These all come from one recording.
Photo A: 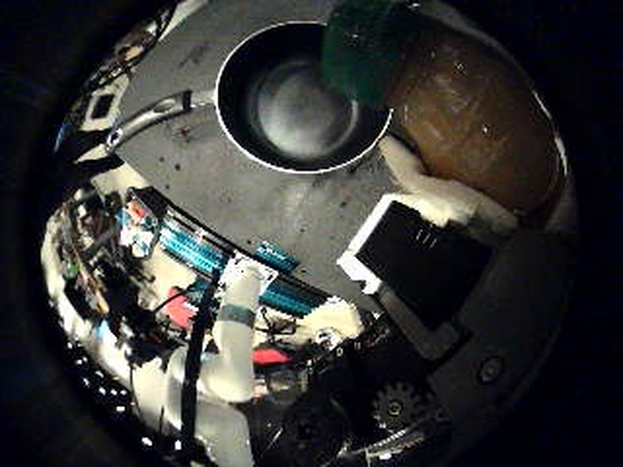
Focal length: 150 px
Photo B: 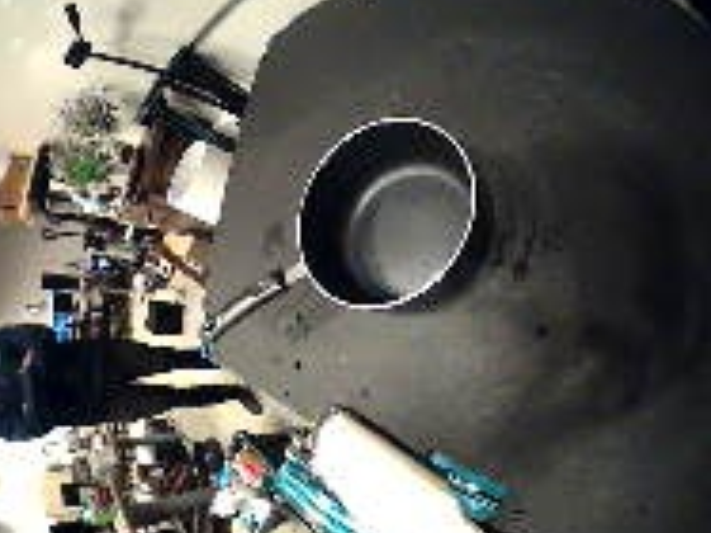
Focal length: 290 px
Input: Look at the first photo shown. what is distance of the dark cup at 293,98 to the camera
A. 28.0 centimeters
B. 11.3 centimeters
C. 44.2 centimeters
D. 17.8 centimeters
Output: D.
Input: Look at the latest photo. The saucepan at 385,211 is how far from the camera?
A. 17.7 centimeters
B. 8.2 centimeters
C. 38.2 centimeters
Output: C.
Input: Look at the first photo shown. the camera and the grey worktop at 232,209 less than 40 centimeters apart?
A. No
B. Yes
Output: B.
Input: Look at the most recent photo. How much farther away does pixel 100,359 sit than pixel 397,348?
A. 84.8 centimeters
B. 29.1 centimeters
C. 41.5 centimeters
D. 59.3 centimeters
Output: D.
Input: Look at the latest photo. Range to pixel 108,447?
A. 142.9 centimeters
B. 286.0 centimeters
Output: A.
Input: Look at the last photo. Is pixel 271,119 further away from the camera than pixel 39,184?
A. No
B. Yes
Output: A.
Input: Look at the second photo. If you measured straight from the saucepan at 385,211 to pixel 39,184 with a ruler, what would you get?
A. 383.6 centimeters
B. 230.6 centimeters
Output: B.
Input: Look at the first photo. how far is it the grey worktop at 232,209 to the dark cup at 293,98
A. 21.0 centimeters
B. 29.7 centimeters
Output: A.
